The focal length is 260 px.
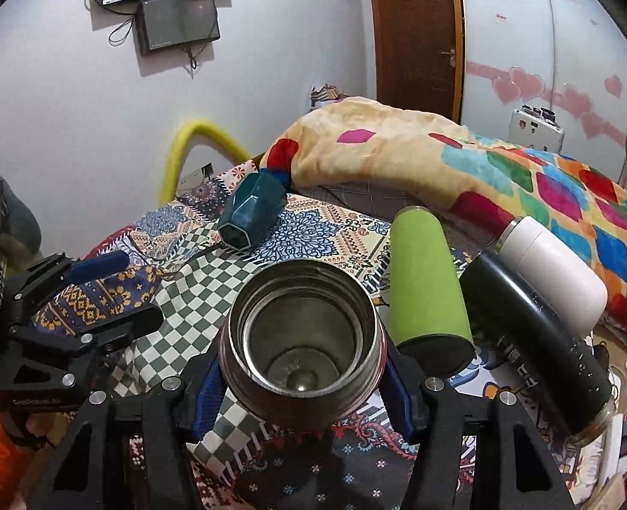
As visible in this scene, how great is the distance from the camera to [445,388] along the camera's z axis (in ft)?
0.22

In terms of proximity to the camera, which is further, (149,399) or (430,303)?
(430,303)

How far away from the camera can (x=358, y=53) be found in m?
2.03

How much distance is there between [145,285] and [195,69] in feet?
4.07

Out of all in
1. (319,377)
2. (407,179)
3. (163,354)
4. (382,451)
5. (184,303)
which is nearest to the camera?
(319,377)

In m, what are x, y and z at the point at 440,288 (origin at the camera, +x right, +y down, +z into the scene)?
(0.093, 0.023, 0.176)

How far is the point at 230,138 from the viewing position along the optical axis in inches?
51.74

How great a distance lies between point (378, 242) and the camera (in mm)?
320

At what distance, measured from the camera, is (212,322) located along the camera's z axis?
23.9 cm

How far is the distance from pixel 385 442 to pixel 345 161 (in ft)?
1.74

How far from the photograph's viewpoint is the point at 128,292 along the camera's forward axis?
26.1 cm

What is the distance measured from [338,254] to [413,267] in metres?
0.12

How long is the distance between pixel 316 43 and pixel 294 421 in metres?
2.23

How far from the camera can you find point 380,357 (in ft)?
0.29

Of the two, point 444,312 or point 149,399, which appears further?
point 444,312

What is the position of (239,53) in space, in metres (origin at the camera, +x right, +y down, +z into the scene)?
(-0.390, -1.132, 1.121)

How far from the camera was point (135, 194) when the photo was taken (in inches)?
39.61

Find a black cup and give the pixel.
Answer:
[540,339]
